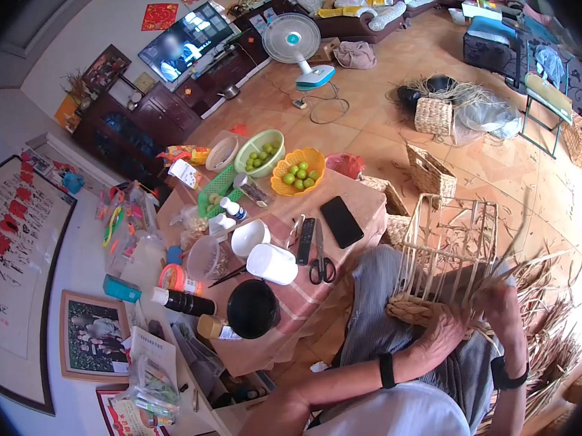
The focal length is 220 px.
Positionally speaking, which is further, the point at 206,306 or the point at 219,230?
the point at 219,230

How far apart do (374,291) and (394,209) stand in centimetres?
62.3

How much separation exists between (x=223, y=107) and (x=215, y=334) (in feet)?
9.745

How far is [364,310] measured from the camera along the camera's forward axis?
0.462 m

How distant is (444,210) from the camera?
87.5 cm

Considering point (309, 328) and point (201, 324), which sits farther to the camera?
point (309, 328)

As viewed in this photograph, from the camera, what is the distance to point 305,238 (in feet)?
2.145

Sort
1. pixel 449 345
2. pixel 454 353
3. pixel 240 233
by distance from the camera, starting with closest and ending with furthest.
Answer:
pixel 449 345, pixel 454 353, pixel 240 233

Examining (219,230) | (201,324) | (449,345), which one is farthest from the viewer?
(219,230)

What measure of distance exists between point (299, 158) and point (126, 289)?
91.9 cm

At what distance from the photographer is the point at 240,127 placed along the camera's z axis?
192.7 cm

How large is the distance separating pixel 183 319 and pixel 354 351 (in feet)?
2.486

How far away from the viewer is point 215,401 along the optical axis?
1.897 feet

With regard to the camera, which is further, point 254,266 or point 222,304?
point 222,304

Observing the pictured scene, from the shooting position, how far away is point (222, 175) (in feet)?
3.159

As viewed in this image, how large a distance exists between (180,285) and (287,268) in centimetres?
40.0

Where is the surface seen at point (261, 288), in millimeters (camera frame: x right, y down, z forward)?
(-85, 207, 627)

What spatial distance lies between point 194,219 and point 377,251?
0.762 metres

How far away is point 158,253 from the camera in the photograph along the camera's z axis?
96.8cm

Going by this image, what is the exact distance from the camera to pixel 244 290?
2.015 ft

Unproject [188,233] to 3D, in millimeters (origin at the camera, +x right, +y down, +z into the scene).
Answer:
(-439, 67, 887)

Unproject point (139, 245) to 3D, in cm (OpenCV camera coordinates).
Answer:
(-81.8, 14.3, 99.8)

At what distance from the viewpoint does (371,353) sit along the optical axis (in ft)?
1.326
